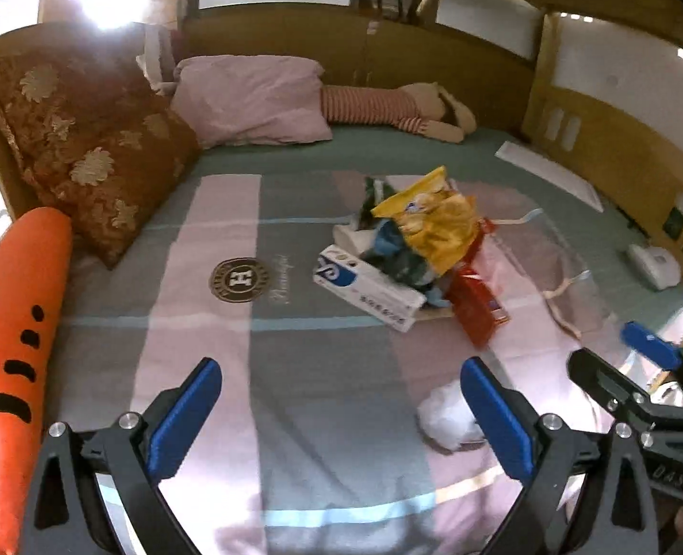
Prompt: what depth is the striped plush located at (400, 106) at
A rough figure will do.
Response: 0.95 meters

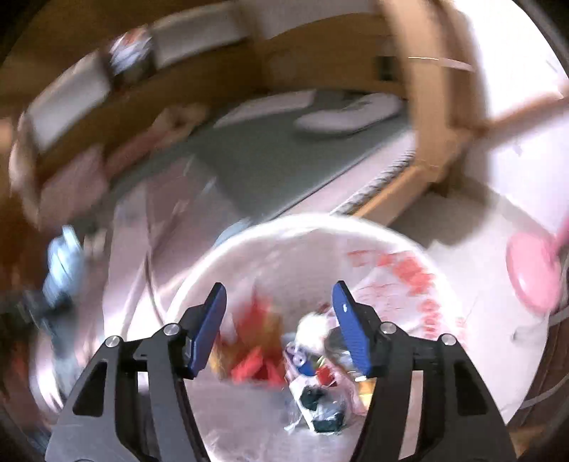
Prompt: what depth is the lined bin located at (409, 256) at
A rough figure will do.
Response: 0.20 meters

